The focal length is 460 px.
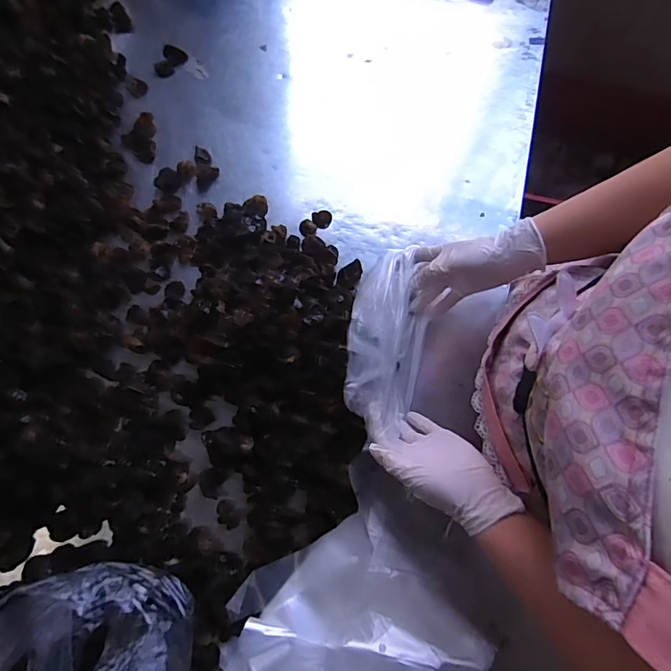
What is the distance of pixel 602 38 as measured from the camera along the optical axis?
3.759ft

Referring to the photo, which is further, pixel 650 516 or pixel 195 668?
pixel 195 668

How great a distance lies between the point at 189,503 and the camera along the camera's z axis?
1.921ft

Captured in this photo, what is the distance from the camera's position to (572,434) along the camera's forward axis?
274 millimetres

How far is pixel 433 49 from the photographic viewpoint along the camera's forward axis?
0.708m

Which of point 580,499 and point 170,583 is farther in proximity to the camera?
point 170,583

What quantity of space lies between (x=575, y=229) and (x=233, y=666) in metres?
0.577

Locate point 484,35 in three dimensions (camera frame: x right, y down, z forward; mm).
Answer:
(250, -507, 717)

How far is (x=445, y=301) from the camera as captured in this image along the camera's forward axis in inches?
23.32

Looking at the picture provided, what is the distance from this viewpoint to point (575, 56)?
47.76 inches

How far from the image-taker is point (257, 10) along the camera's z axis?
0.727 meters

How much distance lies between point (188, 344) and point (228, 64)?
1.530 ft

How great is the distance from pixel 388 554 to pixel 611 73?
1439 mm

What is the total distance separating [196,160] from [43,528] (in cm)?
51.6

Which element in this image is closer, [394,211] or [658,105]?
[394,211]

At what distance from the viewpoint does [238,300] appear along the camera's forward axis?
578 millimetres

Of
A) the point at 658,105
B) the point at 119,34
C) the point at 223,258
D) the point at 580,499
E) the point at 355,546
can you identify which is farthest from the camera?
the point at 658,105

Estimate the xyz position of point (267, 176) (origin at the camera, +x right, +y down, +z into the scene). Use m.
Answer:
(-0.103, -0.245, 0.662)

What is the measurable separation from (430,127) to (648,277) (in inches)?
20.03

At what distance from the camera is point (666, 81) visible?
49.31 inches

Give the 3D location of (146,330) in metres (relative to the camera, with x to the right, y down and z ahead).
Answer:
(-0.258, -0.012, 0.619)

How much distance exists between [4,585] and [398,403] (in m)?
0.499

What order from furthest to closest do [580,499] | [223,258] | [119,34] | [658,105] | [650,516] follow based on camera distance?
[658,105] → [119,34] → [223,258] → [580,499] → [650,516]
